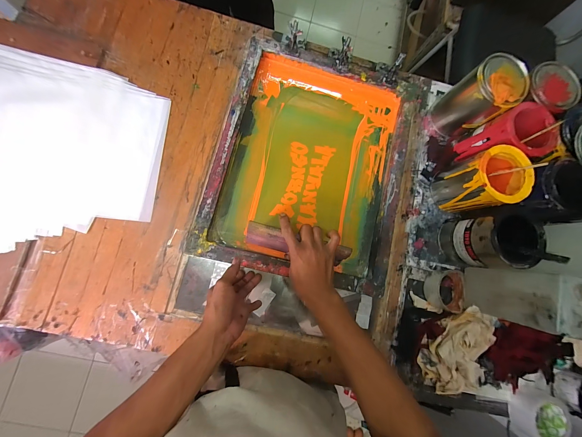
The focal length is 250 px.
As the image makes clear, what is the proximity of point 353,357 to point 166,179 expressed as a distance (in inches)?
19.03

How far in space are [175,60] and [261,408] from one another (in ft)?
2.242

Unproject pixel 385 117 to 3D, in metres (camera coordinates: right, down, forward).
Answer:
(0.227, -0.243, 0.598)

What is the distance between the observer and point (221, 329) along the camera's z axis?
36.0cm

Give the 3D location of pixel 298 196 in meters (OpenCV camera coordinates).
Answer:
(0.017, -0.048, 0.550)

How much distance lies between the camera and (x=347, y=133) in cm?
58.2

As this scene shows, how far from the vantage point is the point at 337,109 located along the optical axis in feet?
1.940

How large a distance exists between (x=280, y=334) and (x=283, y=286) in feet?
0.316

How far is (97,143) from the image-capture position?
505 mm

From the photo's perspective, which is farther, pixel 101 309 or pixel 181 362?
pixel 101 309

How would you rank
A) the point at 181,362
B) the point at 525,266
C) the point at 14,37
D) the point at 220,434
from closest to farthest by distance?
the point at 220,434, the point at 181,362, the point at 525,266, the point at 14,37

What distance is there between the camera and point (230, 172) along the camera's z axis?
53.7 cm

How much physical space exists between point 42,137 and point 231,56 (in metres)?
0.417

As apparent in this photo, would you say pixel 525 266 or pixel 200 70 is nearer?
pixel 525 266

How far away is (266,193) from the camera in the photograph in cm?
54.1

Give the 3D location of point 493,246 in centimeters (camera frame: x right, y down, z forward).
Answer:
(36.2, 5.1, 44.6)

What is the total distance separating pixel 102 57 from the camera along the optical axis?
0.536m

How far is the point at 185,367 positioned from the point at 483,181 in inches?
22.61

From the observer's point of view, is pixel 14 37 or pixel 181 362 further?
pixel 14 37

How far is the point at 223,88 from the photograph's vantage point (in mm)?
567

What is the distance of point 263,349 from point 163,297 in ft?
0.744

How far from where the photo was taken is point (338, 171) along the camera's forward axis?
57.0 centimetres

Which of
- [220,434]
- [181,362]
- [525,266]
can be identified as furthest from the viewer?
[525,266]
